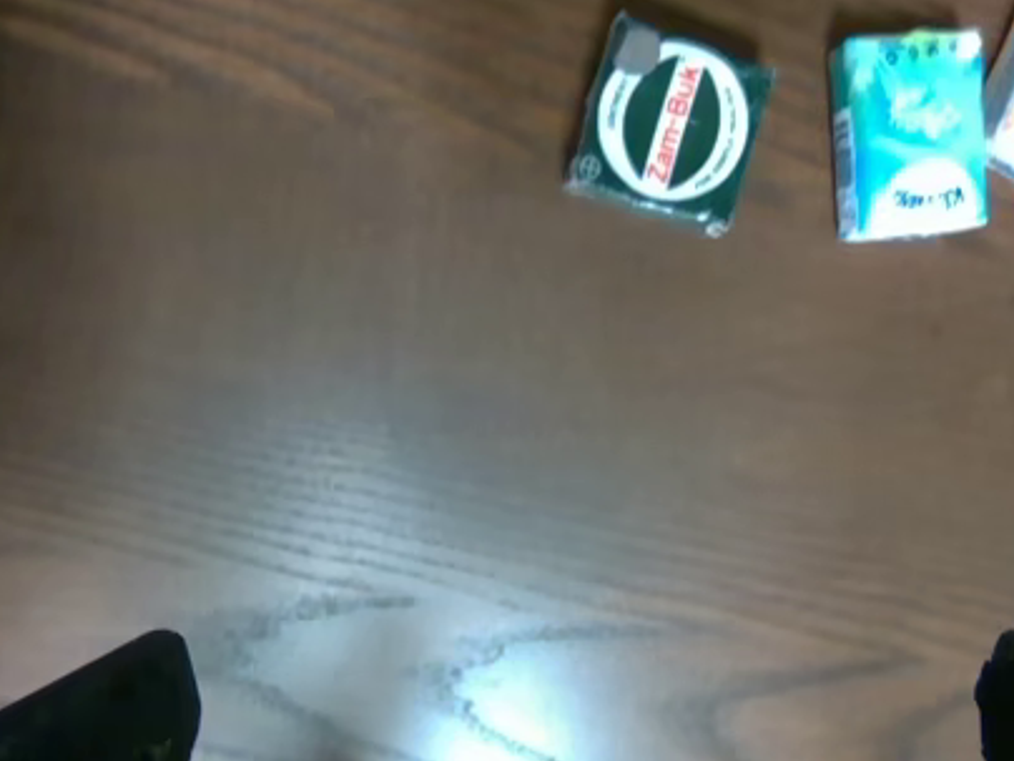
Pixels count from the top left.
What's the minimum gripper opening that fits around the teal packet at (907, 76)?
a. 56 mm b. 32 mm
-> a. 56 mm
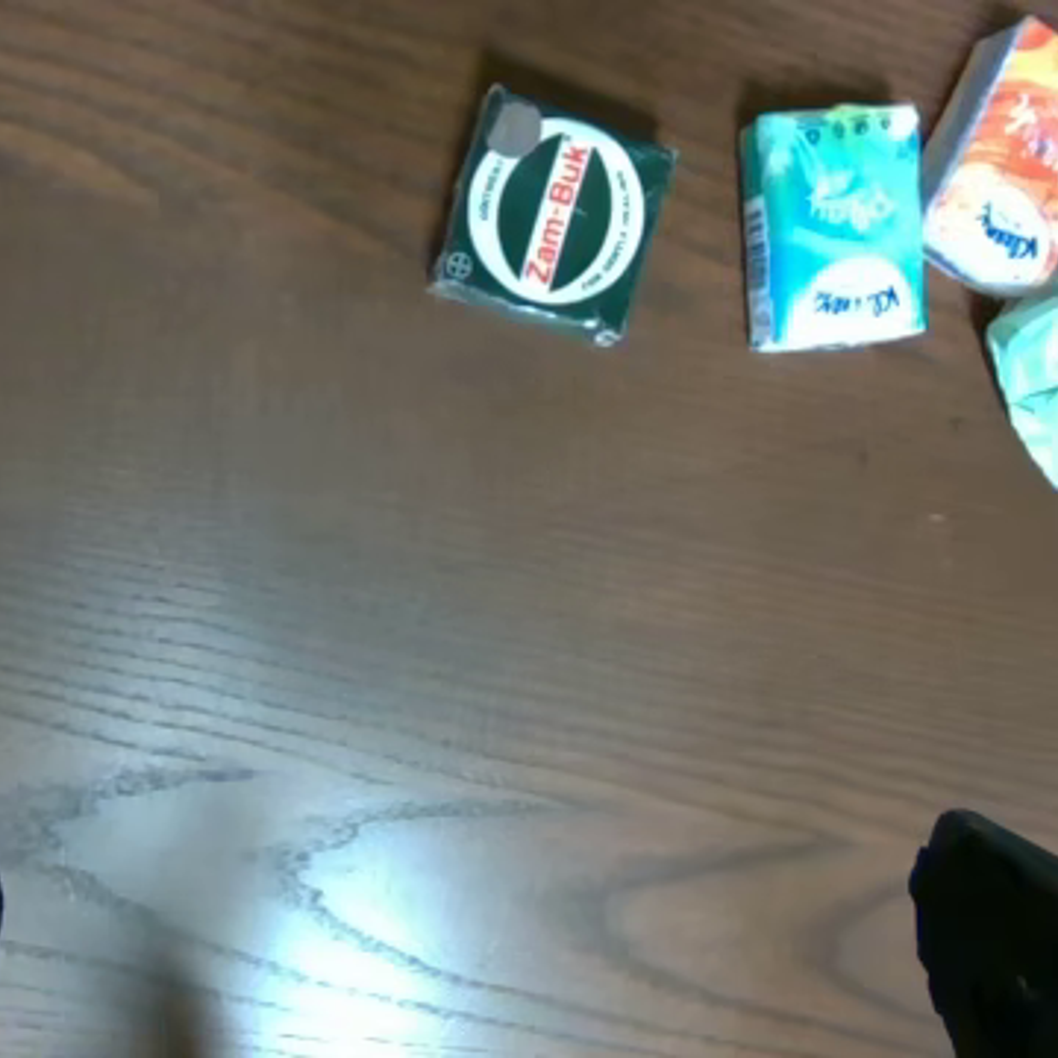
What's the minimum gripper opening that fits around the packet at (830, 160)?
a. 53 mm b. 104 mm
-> a. 53 mm
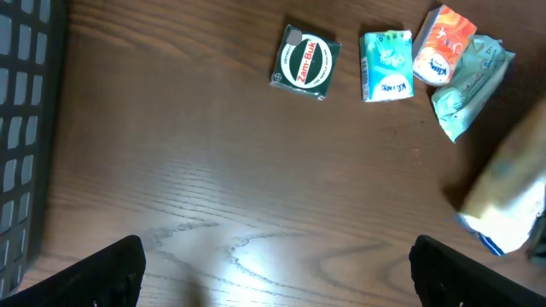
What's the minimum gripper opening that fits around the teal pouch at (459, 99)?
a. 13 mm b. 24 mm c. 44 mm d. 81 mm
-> c. 44 mm
